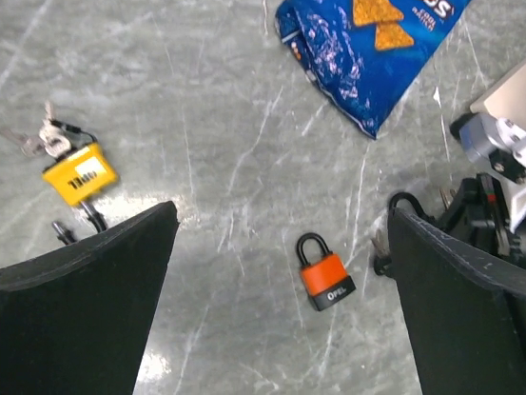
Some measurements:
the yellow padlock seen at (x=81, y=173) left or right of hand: left
